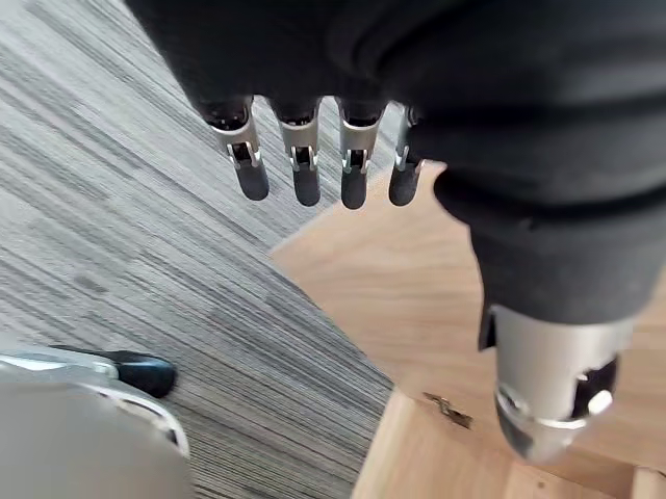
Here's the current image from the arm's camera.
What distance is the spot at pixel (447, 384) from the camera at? Approximately 49.4 centimeters
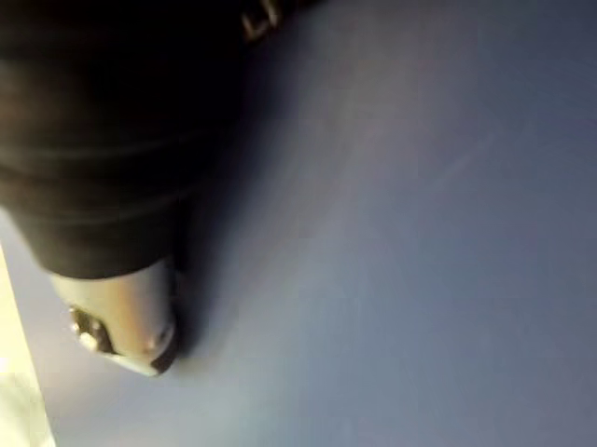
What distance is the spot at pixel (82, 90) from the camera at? Approximately 9.1 centimeters
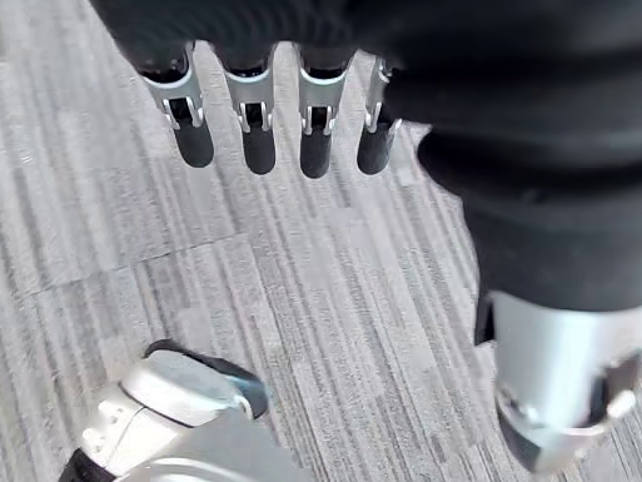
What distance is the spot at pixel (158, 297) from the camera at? Approximately 54.3 centimeters
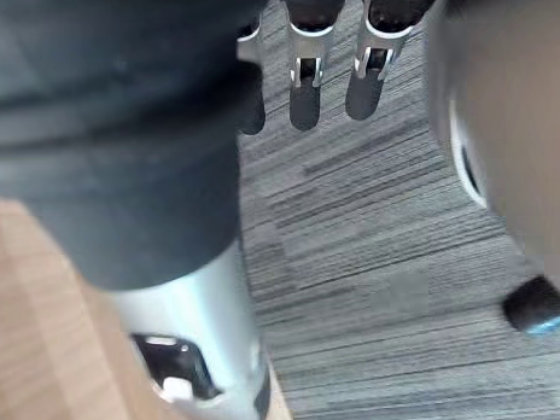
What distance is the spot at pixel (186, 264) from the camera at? Approximately 5.1 centimeters
